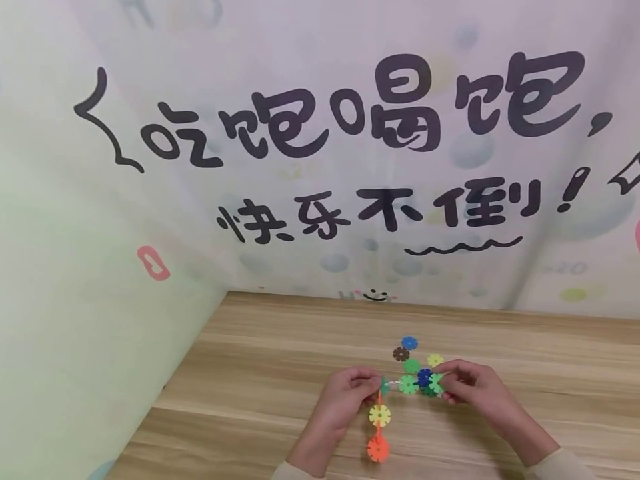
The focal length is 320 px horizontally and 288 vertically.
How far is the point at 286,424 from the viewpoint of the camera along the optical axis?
1.798 feet

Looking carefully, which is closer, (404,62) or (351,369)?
(404,62)

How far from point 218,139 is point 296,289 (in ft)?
1.365

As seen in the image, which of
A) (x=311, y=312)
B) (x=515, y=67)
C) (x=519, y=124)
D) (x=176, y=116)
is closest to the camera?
(x=515, y=67)

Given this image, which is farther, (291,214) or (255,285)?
(255,285)

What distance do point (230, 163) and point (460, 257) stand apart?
1.437ft

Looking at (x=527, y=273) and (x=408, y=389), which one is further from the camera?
(x=527, y=273)

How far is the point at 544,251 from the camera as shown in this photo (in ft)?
1.761

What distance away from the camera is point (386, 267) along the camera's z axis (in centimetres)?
63.8

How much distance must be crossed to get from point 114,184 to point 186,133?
5.05 inches

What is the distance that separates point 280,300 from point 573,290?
0.644 metres

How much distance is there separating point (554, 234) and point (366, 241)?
1.067 ft

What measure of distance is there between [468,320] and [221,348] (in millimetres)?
535

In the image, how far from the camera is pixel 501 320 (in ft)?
2.143

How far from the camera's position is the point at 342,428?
45.0cm

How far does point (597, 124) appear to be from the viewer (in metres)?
0.366

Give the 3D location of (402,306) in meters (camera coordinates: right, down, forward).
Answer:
(0.193, 0.171, 0.726)

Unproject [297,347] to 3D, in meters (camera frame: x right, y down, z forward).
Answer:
(-0.045, 0.248, 0.674)

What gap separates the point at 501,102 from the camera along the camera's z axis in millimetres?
369

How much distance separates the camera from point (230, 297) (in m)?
0.819

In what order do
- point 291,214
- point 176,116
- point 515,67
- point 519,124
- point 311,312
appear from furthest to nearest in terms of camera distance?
1. point 311,312
2. point 291,214
3. point 176,116
4. point 519,124
5. point 515,67

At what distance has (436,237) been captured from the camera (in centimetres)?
55.0

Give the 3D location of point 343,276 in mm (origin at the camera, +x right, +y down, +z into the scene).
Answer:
(53, 88, 696)
